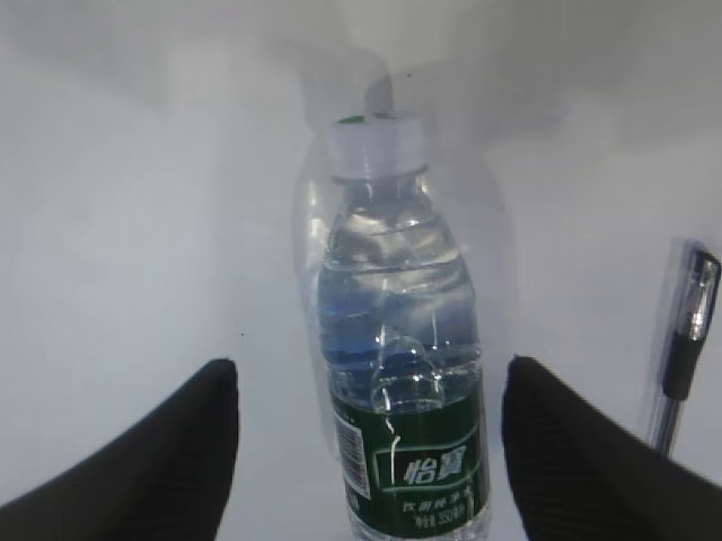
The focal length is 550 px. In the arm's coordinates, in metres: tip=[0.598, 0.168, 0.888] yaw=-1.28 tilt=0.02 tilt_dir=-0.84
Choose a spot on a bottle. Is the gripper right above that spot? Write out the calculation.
Bottle: pixel (397, 316)
Going straight down, the gripper lands at: (366, 268)
Offset right in the picture ≈ 0.011 m
Offset up in the picture ≈ -0.016 m
Picture right, in the arm's axes = (cos(yaw), sin(yaw)) = (cos(-1.28), sin(-1.28)) = (0.287, -0.958)
Picture up, in the arm's axes = (-sin(yaw), cos(yaw)) = (0.958, 0.287)
Move = offset right × picture right + offset up × picture up = 0.011 × (0.287, -0.958) + (-0.016) × (0.958, 0.287) = (-0.012, -0.015) m
Target = tip + move = (0.598, 0.168) + (-0.012, -0.015) = (0.586, 0.153) m
Distance to move = √((-0.012)² + (-0.015)²) = 0.019 m
Lined up (within 0.02 m)? 0.019 < 0.02, so yes
